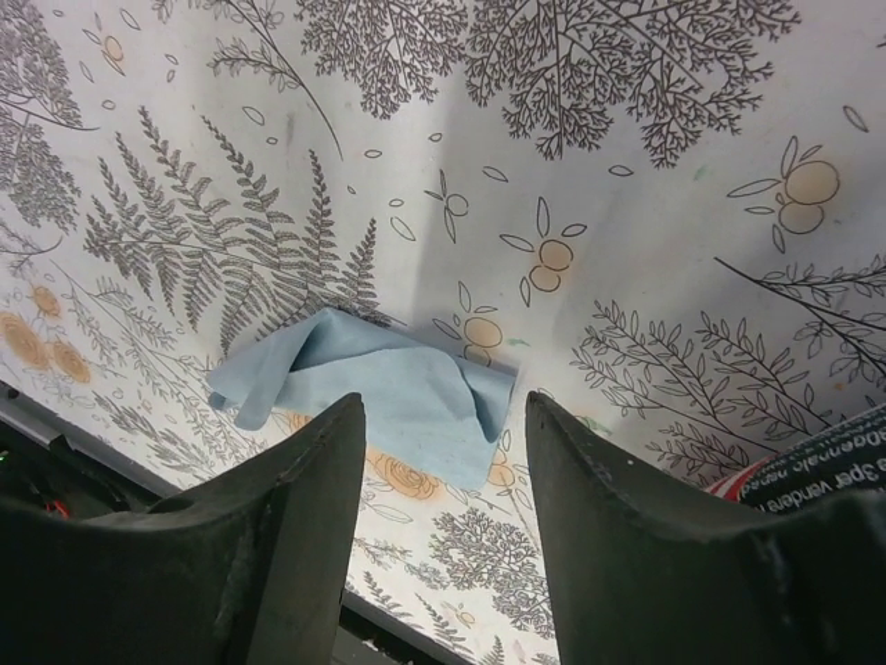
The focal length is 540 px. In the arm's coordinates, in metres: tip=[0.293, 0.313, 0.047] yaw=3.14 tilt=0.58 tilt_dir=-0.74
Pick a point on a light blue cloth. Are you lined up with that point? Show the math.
Light blue cloth: at (435, 405)
Going straight down, the gripper lands at: (489, 351)
Gap right in the image: about -0.017 m
Gap up in the image: about -0.023 m
Image right, in the arm's axes = (cos(yaw), sin(yaw)) = (cos(3.14), sin(3.14)) = (-1.000, 0.002)
Image up, in the arm's axes = (-sin(yaw), cos(yaw)) = (-0.002, -1.000)
Move = gap right * image right + gap up * image up = -0.017 * (-1.000, 0.002) + (-0.023) * (-0.002, -1.000) = (0.017, 0.023) m
Target = tip + move = (0.293, 0.313) + (0.017, 0.023) = (0.310, 0.336) m
Length of the move = sqrt(0.017^2 + 0.023^2) = 0.029 m
Lined up (within 0.02 m)? 0.029 >= 0.02, so no
